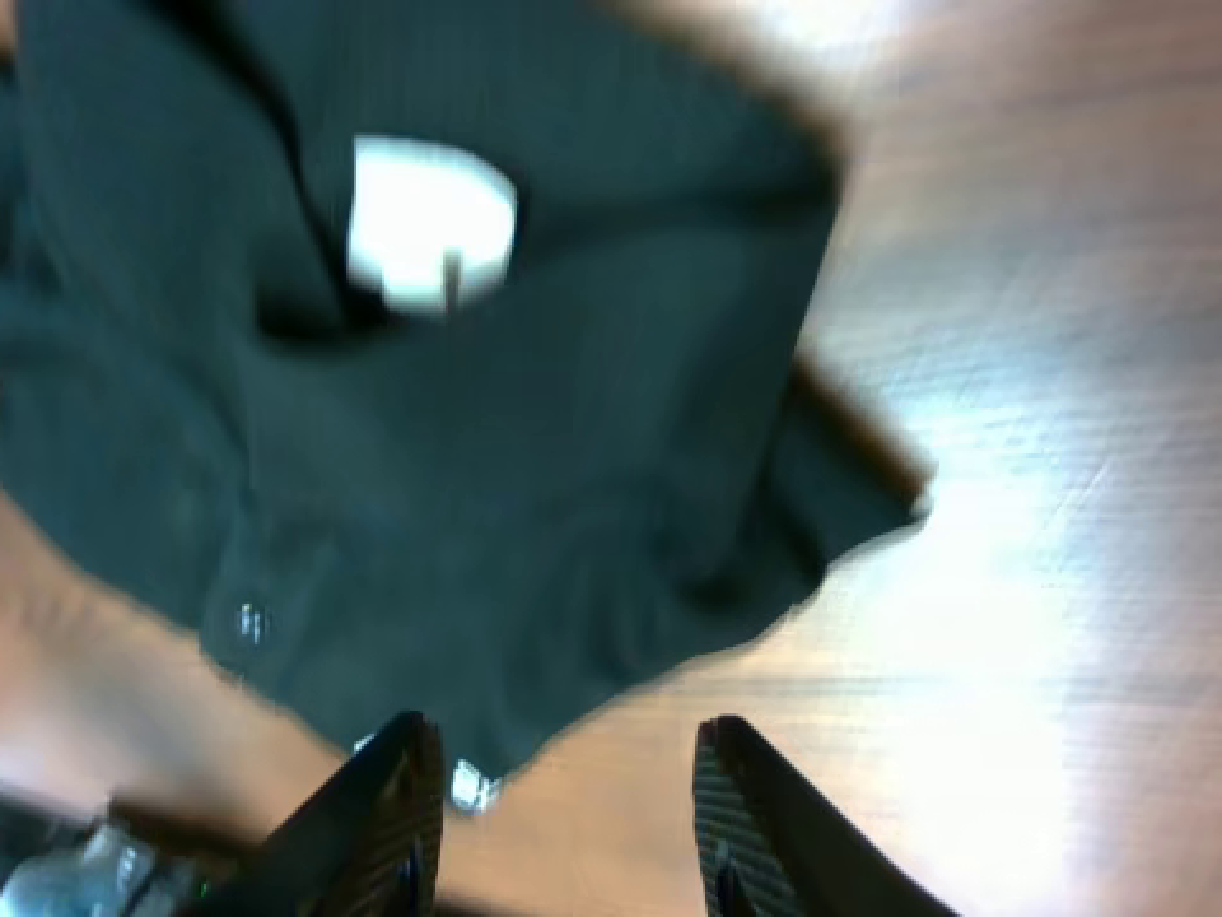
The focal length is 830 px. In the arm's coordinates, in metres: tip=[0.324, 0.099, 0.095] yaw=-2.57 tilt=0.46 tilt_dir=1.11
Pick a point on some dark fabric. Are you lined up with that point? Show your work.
Dark fabric: pixel (467, 513)
Where the gripper would land: (762, 352)
Error right in the picture ≈ -0.064 m
Error up in the picture ≈ -0.055 m
Picture right, in the arm's axes = (cos(yaw), sin(yaw)) = (cos(-2.57), sin(-2.57)) = (-0.841, -0.541)
Picture up, in the arm's axes = (-sin(yaw), cos(yaw)) = (0.541, -0.841)
Move = error right × picture right + error up × picture up = -0.064 × (-0.841, -0.541) + (-0.055) × (0.541, -0.841) = (0.024, 0.081) m
New position = tip + move = (0.324, 0.099) + (0.024, 0.081) = (0.348, 0.180) m
Length of the move = √(0.024² + 0.081²) = 0.084 m
Lined up (within 0.02 m)? 0.084 ≥ 0.02, so no
